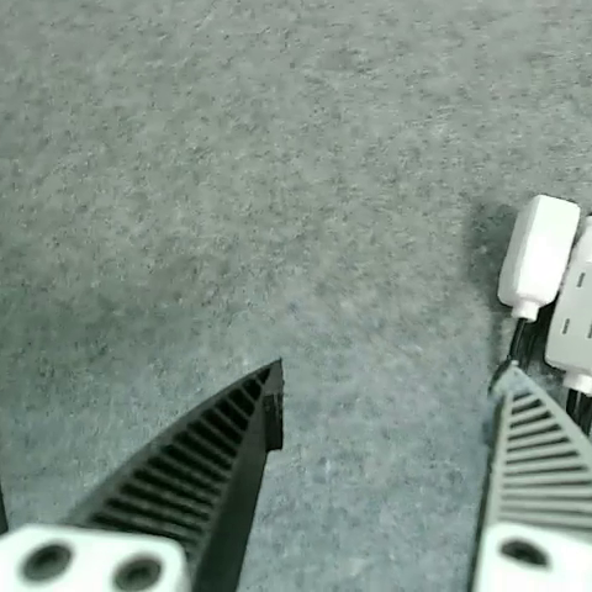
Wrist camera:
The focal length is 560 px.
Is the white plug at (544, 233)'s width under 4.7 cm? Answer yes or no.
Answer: Yes
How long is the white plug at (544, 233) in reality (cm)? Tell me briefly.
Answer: Probably 5.5 cm.
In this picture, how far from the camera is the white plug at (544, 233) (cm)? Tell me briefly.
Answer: Roughly 24.5 cm.
